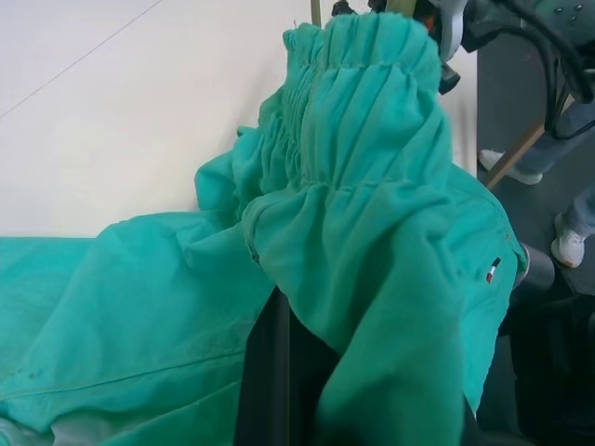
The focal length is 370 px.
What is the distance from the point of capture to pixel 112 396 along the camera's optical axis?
0.16 metres

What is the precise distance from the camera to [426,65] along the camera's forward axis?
0.08 meters

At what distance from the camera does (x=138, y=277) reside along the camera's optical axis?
18.6 centimetres

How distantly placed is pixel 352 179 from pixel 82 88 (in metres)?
0.33

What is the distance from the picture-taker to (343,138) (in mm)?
74

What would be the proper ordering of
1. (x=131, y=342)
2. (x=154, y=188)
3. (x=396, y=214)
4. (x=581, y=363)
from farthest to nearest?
(x=581, y=363)
(x=154, y=188)
(x=131, y=342)
(x=396, y=214)

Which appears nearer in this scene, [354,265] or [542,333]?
[354,265]

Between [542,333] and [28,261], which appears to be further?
[542,333]

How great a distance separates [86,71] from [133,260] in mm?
231

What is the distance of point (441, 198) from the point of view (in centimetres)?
6.6

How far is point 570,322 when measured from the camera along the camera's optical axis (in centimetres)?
35.3

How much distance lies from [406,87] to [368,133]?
0.58 inches

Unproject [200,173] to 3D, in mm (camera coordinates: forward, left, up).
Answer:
(243, 66, 34)

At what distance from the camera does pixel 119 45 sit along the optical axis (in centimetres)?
35.3

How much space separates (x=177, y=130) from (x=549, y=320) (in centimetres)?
40.7

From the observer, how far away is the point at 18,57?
12.54 inches

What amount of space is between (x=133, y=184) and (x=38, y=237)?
68mm

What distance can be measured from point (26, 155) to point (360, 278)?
291 mm

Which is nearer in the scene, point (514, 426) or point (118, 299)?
point (118, 299)

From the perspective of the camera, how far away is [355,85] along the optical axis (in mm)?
78

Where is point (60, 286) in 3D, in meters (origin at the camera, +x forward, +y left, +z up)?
(0.193, 0.127, -0.033)

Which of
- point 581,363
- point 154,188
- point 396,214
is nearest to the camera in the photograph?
point 396,214

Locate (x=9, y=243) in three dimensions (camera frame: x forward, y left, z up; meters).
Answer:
(0.214, 0.172, -0.011)
